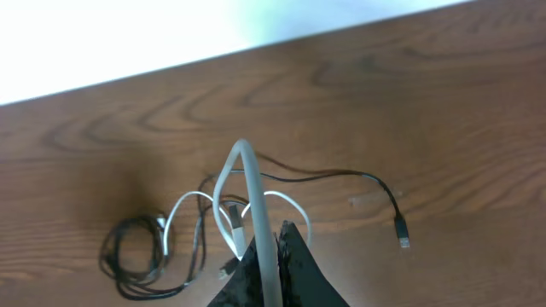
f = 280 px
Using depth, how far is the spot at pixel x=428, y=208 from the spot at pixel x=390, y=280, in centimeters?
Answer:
roughly 12.1 cm
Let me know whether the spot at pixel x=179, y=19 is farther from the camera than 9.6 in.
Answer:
yes
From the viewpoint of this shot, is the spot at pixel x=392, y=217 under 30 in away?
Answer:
yes
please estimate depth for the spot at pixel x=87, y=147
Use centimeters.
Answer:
roughly 52.3 cm
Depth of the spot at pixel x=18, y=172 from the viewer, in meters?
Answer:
roughly 0.531 m
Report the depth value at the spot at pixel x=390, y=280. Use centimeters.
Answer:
roughly 39.9 cm
